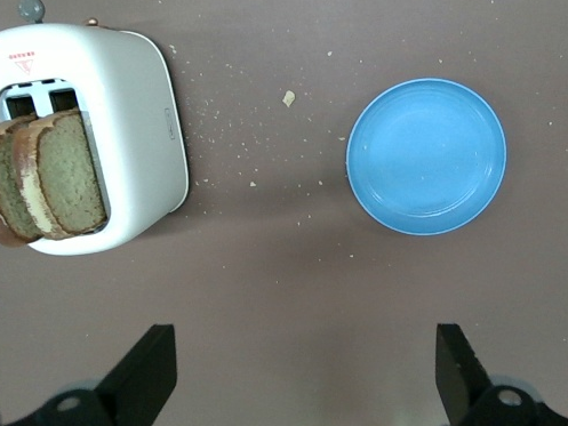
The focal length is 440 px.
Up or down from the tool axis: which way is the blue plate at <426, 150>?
up

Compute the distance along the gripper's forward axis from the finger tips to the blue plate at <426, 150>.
41 centimeters

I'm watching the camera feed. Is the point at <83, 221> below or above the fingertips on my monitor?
above

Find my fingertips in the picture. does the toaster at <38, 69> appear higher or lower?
higher

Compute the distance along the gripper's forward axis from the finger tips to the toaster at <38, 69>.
25 centimeters

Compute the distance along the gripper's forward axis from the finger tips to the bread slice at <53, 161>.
21 centimeters

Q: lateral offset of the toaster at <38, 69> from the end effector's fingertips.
left 26 centimeters

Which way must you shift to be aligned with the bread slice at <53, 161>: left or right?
left

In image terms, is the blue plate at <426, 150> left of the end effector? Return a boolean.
false

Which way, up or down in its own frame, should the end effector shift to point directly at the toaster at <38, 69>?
up

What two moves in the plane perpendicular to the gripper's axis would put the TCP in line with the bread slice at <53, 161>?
left 23 centimeters, then up 5 centimeters

